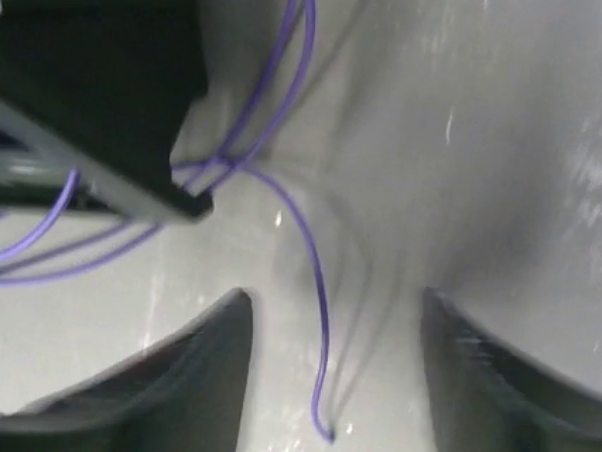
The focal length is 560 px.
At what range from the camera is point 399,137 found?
0.139 m

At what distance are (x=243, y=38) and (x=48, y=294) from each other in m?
0.121

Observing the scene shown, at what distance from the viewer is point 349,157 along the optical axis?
14.6 cm

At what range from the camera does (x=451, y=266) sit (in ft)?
0.480

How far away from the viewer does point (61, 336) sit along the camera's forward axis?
0.212 m

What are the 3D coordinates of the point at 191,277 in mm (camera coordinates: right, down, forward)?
(-34, 16, 179)

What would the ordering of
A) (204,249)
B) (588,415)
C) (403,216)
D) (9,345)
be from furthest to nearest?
(9,345) > (204,249) > (403,216) > (588,415)

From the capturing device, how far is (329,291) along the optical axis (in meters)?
0.163

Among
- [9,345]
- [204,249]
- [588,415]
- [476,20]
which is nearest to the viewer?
[588,415]

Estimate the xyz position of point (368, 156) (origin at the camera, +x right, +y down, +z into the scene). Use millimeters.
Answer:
(18, -18, 144)

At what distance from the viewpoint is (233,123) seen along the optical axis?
15.4 cm

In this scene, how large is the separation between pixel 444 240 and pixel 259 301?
6.1 cm

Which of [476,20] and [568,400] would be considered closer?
[568,400]

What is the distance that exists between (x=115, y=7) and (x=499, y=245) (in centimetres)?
10.2

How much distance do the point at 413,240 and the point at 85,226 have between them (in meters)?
0.108

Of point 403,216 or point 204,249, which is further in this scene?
point 204,249

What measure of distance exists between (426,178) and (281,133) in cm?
4.0

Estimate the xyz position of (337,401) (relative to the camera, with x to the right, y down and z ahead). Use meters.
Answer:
(0.012, 0.056, 0.177)

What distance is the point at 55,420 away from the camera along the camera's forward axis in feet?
0.223

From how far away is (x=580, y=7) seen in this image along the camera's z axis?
114 mm

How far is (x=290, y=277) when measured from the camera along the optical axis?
0.544 feet

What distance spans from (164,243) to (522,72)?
0.116 meters

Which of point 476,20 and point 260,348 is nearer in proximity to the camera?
point 476,20
